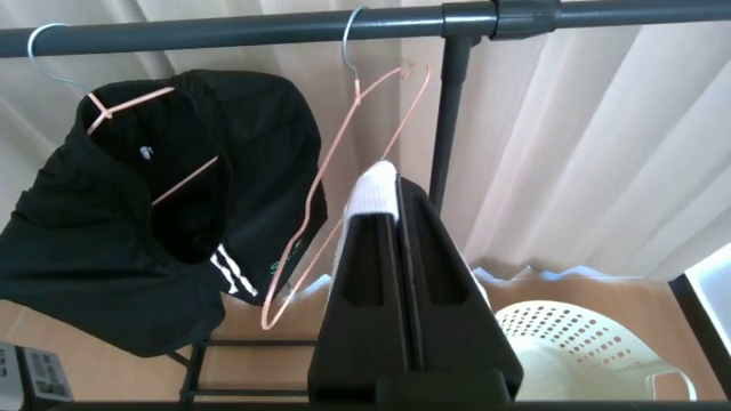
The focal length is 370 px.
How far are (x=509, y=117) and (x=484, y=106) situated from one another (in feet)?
0.193

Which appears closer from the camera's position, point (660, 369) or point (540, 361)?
point (660, 369)

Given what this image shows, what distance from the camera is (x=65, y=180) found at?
41.9cm

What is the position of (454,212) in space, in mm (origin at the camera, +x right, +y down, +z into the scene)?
(246, 23, 1038)

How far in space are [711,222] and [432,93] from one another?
2.844 ft

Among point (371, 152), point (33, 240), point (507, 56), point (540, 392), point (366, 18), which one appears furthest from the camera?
point (540, 392)

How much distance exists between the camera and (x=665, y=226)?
3.308ft

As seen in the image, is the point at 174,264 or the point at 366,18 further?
the point at 174,264

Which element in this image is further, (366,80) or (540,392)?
(540,392)

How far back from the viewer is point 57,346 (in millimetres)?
1318

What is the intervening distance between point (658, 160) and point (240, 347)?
1350 millimetres

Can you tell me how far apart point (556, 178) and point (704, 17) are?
0.625 metres

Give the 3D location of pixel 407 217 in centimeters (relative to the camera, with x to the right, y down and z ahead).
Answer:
(1.3, 0.4, 11.2)

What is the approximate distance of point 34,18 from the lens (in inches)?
24.09

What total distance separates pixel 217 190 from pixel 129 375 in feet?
3.661

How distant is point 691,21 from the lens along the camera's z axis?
29.5 cm

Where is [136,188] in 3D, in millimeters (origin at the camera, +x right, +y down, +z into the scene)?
(-281, -19, 456)

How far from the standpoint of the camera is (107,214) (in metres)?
0.455

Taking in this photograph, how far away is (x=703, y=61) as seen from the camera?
0.612 metres

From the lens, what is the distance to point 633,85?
65.6cm

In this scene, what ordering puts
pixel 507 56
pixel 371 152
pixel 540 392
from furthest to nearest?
pixel 540 392
pixel 371 152
pixel 507 56

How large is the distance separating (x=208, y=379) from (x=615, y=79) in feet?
4.651

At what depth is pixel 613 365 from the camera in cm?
101.7
